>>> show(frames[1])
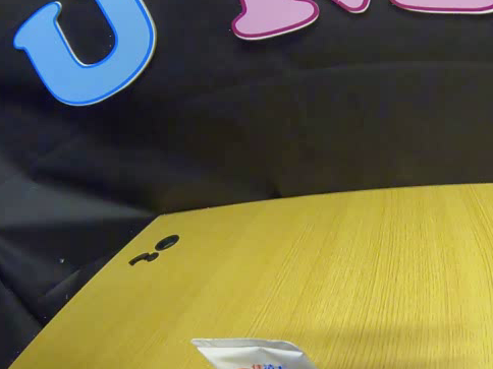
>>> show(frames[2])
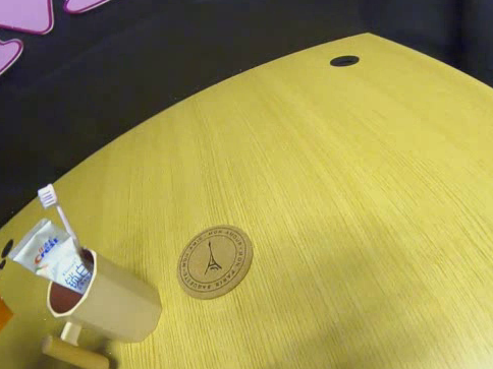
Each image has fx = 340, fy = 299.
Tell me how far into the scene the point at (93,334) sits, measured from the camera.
34.3 centimetres.

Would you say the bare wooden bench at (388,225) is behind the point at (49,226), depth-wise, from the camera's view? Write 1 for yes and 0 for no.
1

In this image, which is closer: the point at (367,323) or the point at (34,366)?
The point at (367,323).

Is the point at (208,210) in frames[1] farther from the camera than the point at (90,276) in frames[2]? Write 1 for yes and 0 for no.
1

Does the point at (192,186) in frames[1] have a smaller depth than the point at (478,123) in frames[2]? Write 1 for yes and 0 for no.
0

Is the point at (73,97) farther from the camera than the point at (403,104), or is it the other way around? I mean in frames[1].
The point at (73,97).

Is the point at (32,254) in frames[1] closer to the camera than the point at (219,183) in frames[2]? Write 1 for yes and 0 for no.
0

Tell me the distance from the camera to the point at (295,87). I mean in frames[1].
47.4 centimetres.

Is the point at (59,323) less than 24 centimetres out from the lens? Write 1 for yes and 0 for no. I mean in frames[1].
0

